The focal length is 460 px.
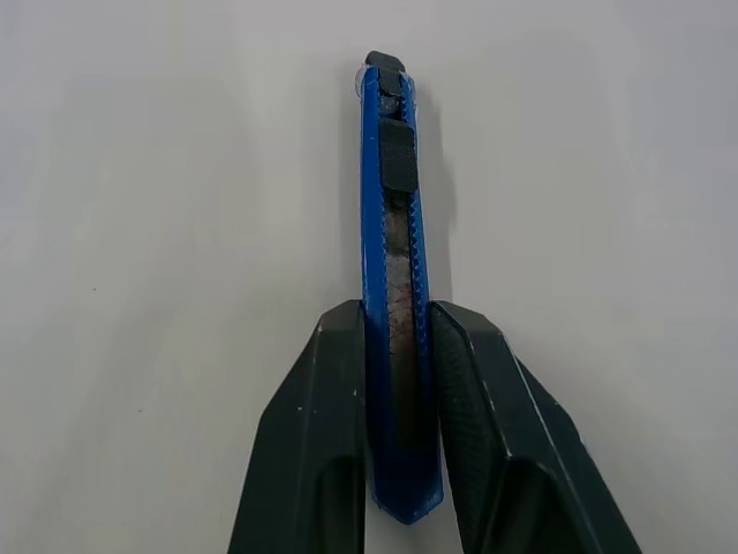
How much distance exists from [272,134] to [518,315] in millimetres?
76

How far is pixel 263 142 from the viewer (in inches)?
4.55

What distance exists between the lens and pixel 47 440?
87 millimetres

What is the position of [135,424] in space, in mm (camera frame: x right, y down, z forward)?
(-46, 29, 90)

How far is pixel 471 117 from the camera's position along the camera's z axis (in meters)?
0.12

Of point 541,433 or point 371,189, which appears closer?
point 541,433

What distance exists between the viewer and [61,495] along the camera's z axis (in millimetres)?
84

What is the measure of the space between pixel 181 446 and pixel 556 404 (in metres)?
0.07

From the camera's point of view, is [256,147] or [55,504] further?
[256,147]

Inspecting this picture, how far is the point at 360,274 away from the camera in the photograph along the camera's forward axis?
0.347 ft

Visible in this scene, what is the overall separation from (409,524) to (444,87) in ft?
0.36

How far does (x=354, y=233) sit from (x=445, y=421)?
0.162 ft

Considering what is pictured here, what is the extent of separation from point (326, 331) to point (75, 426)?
55mm

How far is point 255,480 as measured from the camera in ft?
0.19

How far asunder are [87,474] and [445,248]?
9.0 centimetres

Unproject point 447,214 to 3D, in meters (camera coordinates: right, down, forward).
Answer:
(0.020, -0.016, 0.115)

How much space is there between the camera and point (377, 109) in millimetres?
108

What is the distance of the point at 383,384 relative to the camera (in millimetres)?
86

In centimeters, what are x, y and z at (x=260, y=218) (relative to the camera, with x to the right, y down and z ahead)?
(-2.6, -1.4, 10.9)

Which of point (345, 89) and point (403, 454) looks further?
point (345, 89)

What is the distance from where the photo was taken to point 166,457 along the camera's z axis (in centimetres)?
8.8
